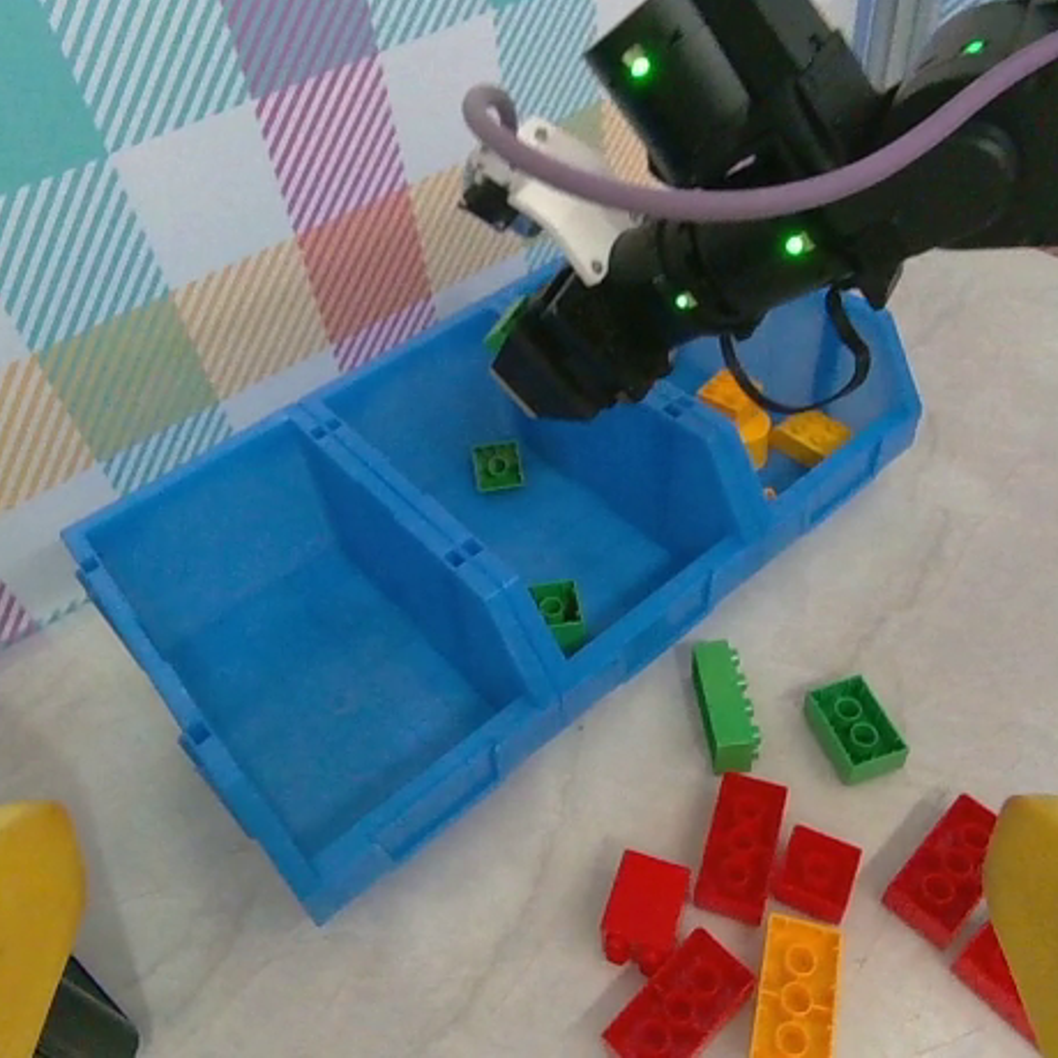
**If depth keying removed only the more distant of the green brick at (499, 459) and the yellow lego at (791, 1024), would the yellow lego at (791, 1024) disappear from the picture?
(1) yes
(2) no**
(2) no

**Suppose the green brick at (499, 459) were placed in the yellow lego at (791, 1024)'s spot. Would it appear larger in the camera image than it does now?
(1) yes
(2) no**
(1) yes

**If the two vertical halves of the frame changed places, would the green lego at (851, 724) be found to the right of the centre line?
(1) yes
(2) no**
(2) no

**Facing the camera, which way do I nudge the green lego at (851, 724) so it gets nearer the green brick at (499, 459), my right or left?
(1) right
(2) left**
(1) right

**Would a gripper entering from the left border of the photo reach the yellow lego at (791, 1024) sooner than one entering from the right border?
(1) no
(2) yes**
(1) no

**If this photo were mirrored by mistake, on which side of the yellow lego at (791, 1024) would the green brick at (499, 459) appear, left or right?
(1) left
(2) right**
(2) right

